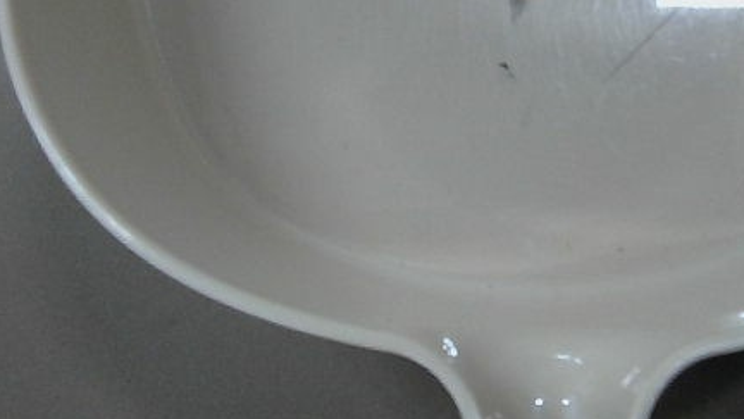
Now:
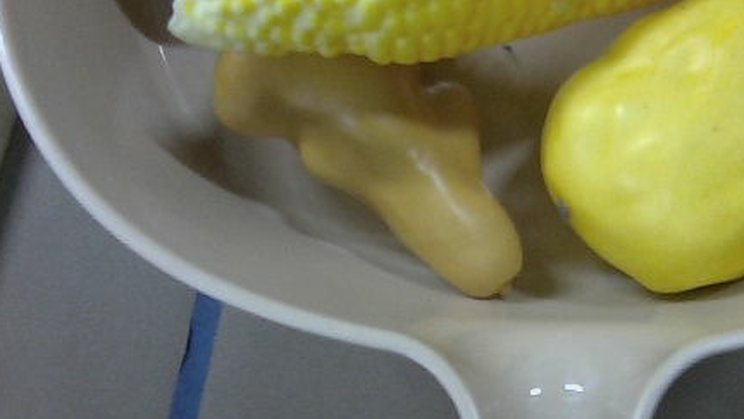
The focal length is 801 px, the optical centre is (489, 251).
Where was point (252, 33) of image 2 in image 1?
out of view
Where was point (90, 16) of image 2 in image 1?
out of view
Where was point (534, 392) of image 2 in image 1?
moved
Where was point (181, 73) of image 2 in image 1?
out of view
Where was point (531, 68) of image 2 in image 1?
out of view
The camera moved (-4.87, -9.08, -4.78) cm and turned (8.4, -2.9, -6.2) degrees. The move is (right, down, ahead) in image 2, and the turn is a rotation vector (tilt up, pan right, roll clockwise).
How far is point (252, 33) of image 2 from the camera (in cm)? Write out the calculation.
In image 1: out of view, so can't triangulate
Depth ~ 15.6 cm
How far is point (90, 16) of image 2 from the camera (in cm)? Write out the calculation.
In image 1: out of view, so can't triangulate
Depth ~ 18.3 cm
